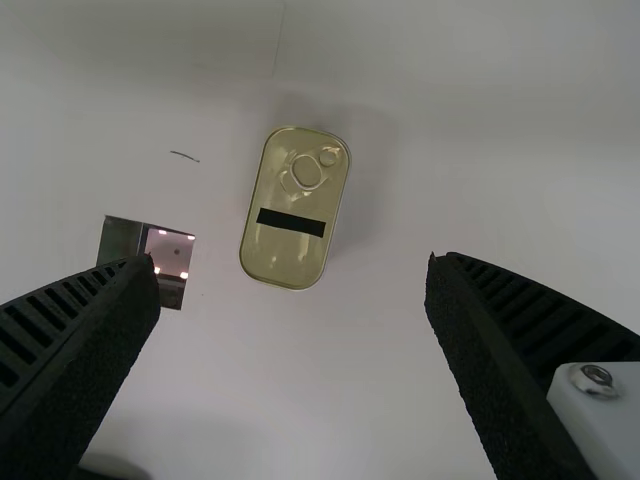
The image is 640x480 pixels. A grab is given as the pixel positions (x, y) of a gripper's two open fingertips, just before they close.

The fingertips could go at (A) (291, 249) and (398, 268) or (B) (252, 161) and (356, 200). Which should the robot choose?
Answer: B

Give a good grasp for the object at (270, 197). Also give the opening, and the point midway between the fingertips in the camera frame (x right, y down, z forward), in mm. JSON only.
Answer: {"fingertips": [[243, 197], [350, 223]], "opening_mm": 77, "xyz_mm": [-17, -20, 275]}

